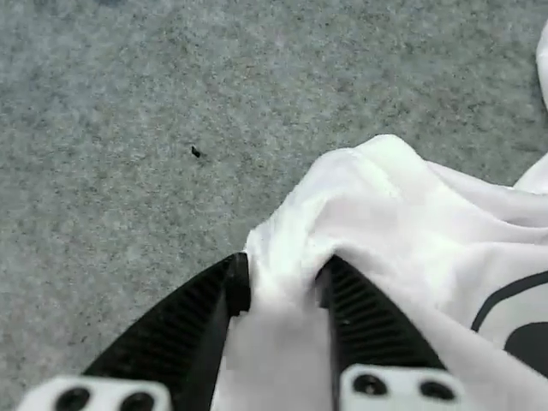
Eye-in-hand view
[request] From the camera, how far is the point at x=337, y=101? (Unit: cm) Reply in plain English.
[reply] The point at x=337, y=101 has a depth from the camera of 18.7 centimeters.
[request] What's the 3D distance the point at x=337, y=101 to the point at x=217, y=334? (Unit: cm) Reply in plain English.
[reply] The segment joining the point at x=337, y=101 and the point at x=217, y=334 has a length of 12.7 centimeters.
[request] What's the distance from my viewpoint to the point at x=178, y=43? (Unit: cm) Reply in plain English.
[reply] The z-distance from the camera to the point at x=178, y=43 is 20.6 centimeters.
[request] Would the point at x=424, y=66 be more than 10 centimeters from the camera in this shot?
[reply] Yes.
